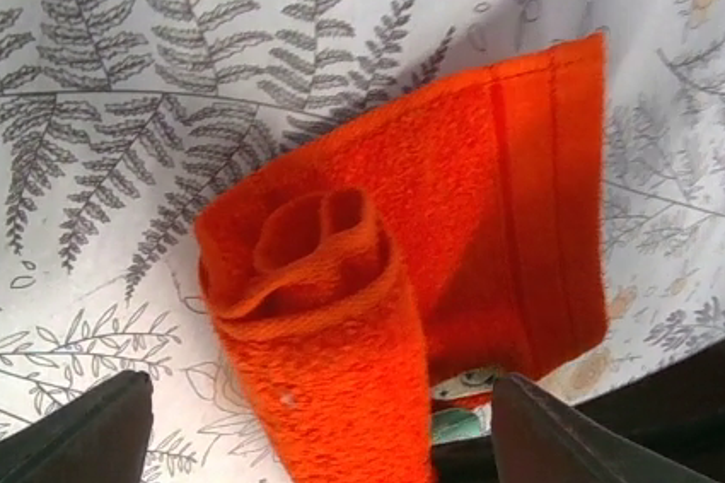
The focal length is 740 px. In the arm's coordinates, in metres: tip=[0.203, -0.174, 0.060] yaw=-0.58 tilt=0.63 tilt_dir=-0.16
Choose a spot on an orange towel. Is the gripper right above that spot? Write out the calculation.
Orange towel: at (347, 323)
Going straight down, the gripper lands at: (276, 342)
Gap right in the image ≈ 0.014 m
Gap up in the image ≈ 0.002 m
Image right, in the arm's axes = (cos(yaw), sin(yaw)) = (cos(-0.58), sin(-0.58)) = (0.836, -0.548)
Image up, in the arm's axes = (-sin(yaw), cos(yaw)) = (0.548, 0.836)
Move = gap right · image right + gap up · image up = 0.014 · (0.836, -0.548) + 0.002 · (0.548, 0.836) = (0.013, -0.006) m
Target = tip + move = (0.203, -0.174) + (0.013, -0.006) = (0.216, -0.180) m
Distance to move = √(0.013² + (-0.006)²) = 0.014 m
Lined up (within 0.02 m)? 0.014 < 0.02, so yes
